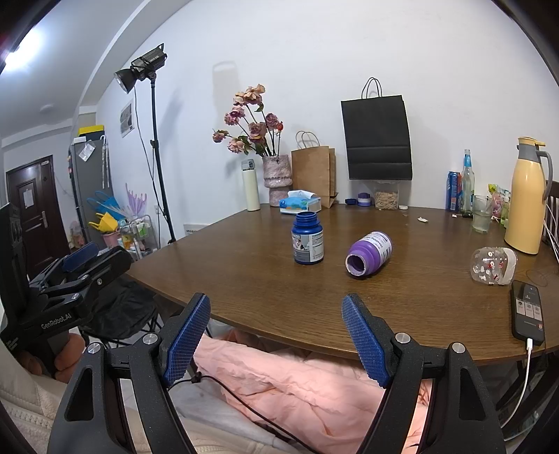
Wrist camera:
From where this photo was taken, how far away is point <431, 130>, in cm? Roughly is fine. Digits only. 63
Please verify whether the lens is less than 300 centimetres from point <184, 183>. Yes.
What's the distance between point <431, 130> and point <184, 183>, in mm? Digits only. 1525
